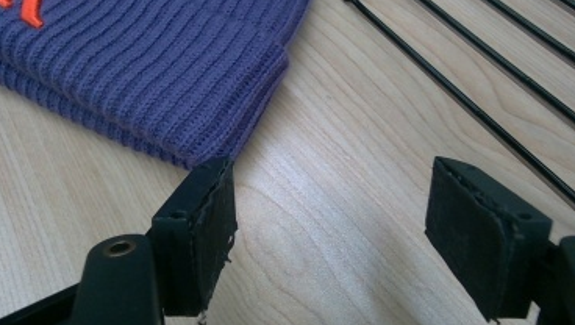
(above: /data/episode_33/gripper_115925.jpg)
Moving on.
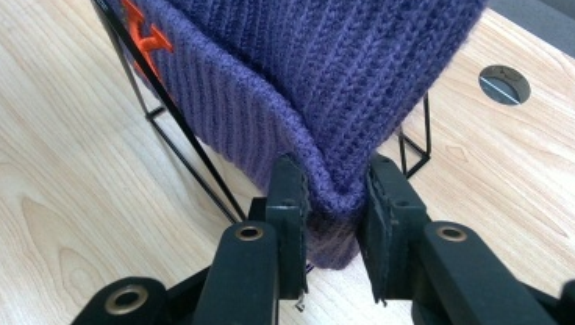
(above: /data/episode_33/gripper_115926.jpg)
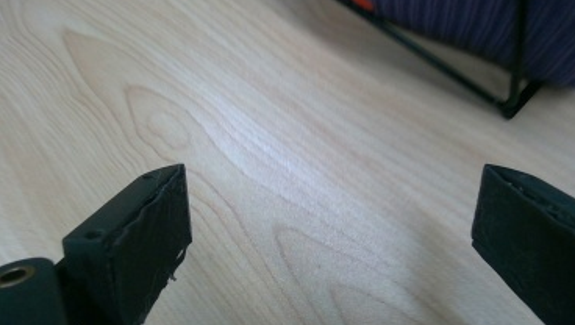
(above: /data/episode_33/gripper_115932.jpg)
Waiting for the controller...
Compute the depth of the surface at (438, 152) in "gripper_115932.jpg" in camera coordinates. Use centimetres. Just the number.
13.5
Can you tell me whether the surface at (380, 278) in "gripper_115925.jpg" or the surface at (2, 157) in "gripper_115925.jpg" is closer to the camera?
surface at (380, 278) in "gripper_115925.jpg"
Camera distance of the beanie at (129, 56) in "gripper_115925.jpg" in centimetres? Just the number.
14.2
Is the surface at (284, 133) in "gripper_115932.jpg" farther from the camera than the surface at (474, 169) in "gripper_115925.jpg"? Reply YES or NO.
YES.
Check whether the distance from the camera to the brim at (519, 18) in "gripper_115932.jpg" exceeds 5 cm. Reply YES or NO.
YES.
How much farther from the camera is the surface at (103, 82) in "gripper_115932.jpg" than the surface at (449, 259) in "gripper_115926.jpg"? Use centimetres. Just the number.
10.4
